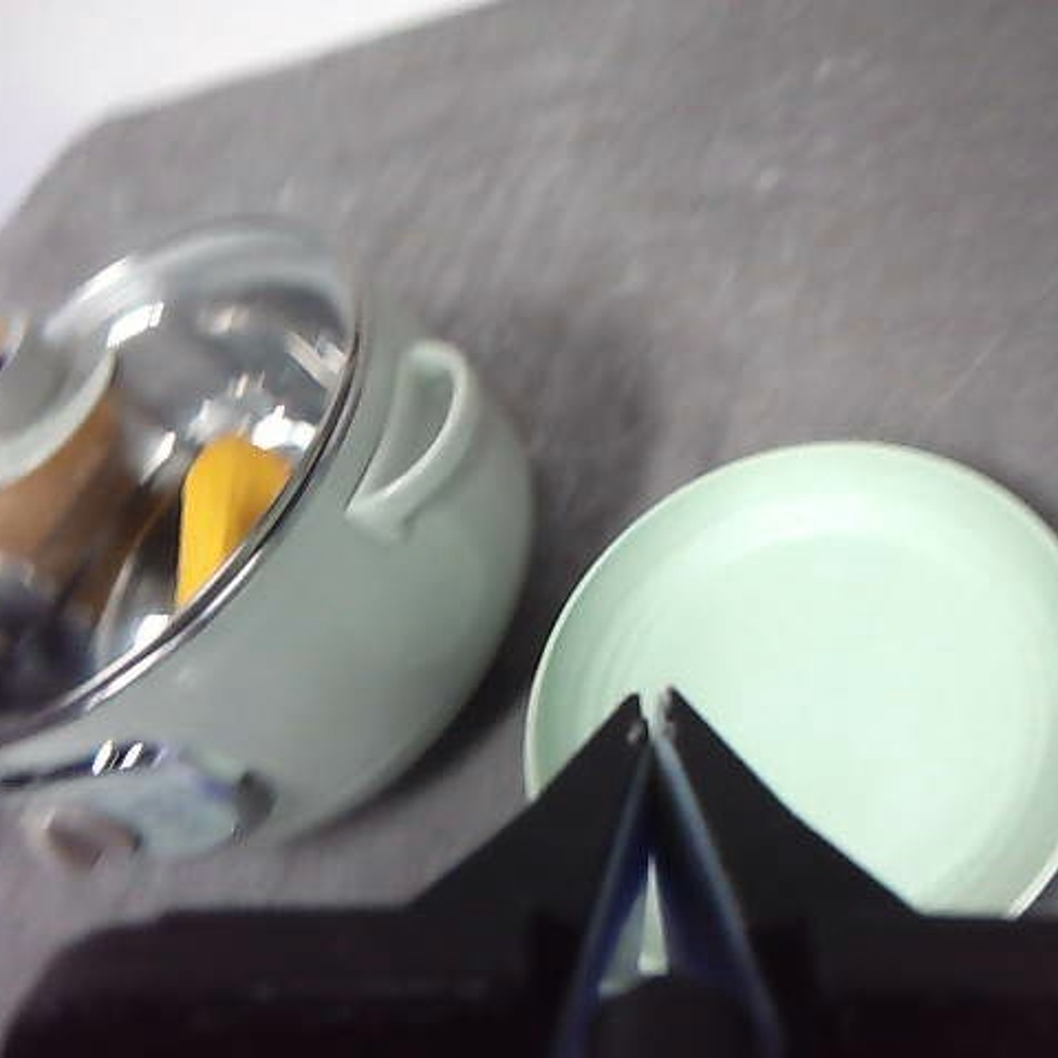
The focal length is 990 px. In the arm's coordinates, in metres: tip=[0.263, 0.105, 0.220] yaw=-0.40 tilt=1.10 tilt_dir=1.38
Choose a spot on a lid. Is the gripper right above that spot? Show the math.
Lid: at (131, 435)
Where the gripper would land: (922, 1054)
Gap right in the picture ≈ -0.305 m
Gap up in the picture ≈ 0.265 m
Picture right, in the arm's axes = (cos(yaw), sin(yaw)) = (cos(-0.40), sin(-0.40)) = (0.921, -0.389)
Picture up, in the arm's axes = (-sin(yaw), cos(yaw)) = (0.389, 0.921)
Move = gap right * picture right + gap up * picture up = -0.305 * (0.921, -0.389) + 0.265 * (0.389, 0.921) = (-0.178, 0.363) m
New position = tip + move = (0.263, 0.105) + (-0.178, 0.363) = (0.085, 0.468) m
Length of the move = sqrt((-0.178)^2 + 0.363^2) = 0.404 m
Lined up (within 0.02 m)? 0.404 >= 0.02, so no
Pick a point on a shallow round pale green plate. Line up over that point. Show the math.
Shallow round pale green plate: at (880, 627)
Where the gripper would land: (922, 1054)
Gap right in the picture ≈ 0.011 m (measured parallel to the ground, though from here the point appears left of the landing spot)
Gap up in the picture ≈ 0.133 m
Picture right, in the arm's axes = (cos(yaw), sin(yaw)) = (cos(-0.40), sin(-0.40)) = (0.921, -0.389)
Picture up, in the arm's axes = (-sin(yaw), cos(yaw)) = (0.389, 0.921)
Move = gap right * picture right + gap up * picture up = 0.011 * (0.921, -0.389) + 0.133 * (0.389, 0.921) = (0.062, 0.118) m
New position = tip + move = (0.263, 0.105) + (0.062, 0.118) = (0.325, 0.223) m
Length of the move = sqrt(0.062^2 + 0.118^2) = 0.133 m
Already lined up (within 0.02 m)? 0.133 >= 0.02, so no
